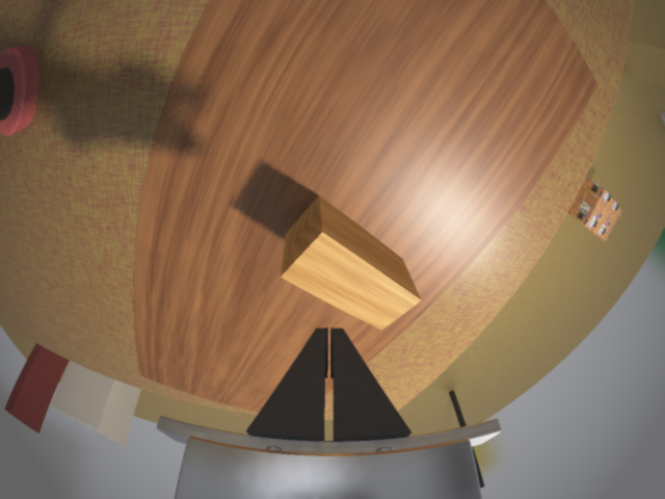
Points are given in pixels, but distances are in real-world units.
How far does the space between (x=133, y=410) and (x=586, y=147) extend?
123.45 inches

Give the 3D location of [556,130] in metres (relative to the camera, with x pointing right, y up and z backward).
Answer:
(0.208, 0.111, -0.168)

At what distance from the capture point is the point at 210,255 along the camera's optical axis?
8.64 inches

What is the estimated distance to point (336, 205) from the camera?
0.665ft

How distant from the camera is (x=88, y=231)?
0.190 meters

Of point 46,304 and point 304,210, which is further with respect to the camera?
point 46,304

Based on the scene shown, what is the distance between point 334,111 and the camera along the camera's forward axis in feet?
0.530

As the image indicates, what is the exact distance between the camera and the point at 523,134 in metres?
0.172

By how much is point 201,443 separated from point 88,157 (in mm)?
237

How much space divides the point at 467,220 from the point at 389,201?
8.0 cm

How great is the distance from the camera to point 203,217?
0.649ft

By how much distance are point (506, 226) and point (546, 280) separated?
2.058 meters

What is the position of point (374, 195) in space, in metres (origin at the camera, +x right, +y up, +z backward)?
(0.032, 0.041, -0.200)

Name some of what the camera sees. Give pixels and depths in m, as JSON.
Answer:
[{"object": "block", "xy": [347, 266], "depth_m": 0.169}]

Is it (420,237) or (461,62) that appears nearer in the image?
(461,62)

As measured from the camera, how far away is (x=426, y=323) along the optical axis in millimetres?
302

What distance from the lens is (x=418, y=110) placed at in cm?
16.3

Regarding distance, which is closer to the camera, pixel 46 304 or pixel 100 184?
pixel 100 184
